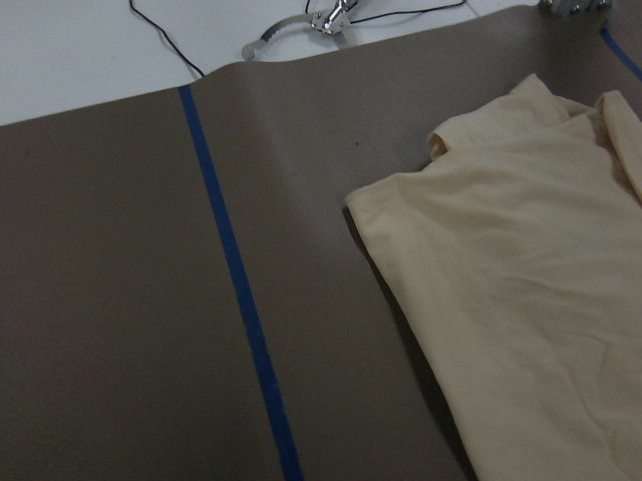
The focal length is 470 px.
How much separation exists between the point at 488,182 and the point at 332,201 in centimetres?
12.2

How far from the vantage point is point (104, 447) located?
10.30 inches

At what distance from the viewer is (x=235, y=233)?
1.099 ft

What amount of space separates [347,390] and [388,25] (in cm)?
52.6

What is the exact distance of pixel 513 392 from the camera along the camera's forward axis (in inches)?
10.90

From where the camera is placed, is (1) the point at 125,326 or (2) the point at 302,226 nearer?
(1) the point at 125,326

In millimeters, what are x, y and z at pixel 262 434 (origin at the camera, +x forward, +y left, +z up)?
(266, 34, -109)

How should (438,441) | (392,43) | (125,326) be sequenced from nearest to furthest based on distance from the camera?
(438,441), (125,326), (392,43)

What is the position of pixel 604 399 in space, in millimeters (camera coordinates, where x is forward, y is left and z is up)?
(273, -166, -92)

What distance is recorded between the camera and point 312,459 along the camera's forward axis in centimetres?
26.0

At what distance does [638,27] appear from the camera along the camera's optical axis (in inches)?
18.10

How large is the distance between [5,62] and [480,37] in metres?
0.571

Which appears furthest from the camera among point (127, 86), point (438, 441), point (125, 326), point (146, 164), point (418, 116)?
point (127, 86)

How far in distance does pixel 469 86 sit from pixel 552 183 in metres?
0.118

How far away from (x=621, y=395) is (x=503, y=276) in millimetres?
97

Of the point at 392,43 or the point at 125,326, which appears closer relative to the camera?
the point at 125,326

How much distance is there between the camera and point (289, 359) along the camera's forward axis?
28.9 centimetres

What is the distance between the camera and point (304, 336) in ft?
0.973

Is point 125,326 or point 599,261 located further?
point 599,261

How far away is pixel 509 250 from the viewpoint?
1.083ft

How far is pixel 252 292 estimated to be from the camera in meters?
0.312

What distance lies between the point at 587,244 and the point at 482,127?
0.123 m

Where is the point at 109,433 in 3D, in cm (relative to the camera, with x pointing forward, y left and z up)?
(26.6, 12.1, -10.9)
